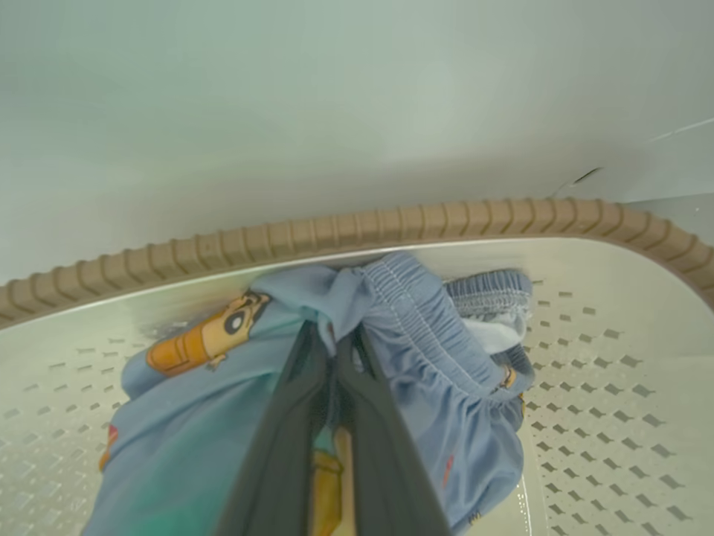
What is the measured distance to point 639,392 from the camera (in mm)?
137

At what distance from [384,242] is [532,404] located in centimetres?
14.7

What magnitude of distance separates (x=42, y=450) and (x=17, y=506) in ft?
0.071

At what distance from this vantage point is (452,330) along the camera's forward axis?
0.110 m

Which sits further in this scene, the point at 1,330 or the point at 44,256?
the point at 44,256

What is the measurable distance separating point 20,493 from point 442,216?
7.86 inches

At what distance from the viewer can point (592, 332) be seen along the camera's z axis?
14.1 centimetres

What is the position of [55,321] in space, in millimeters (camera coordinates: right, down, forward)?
(-91, 16, 103)

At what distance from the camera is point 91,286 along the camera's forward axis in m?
0.099

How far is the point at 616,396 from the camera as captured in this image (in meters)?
0.147

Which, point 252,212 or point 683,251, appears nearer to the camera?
point 683,251

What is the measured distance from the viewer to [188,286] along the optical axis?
10.5cm

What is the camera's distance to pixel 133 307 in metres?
0.109

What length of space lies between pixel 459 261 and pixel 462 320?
0.019m

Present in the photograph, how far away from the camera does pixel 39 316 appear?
10.0 centimetres

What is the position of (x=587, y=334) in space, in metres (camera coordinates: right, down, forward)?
(0.090, 0.026, 0.144)
